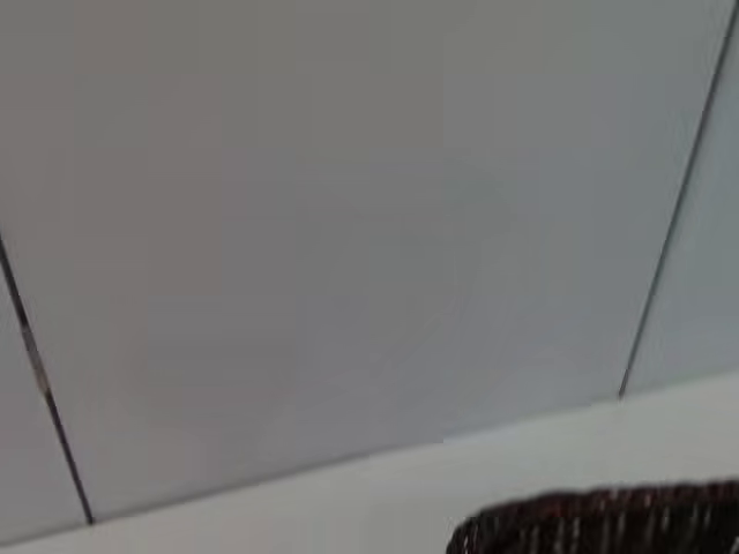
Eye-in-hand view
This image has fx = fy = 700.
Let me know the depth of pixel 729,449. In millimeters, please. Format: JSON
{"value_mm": 623}
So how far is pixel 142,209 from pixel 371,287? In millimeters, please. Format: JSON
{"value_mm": 169}
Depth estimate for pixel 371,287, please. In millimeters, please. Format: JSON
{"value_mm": 508}
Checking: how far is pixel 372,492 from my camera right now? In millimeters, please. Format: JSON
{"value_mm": 587}
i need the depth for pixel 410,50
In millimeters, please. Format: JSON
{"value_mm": 417}
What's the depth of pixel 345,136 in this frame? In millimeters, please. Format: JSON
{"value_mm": 436}
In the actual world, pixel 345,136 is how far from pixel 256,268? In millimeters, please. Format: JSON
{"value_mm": 106}
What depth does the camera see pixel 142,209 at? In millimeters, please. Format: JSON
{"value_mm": 422}
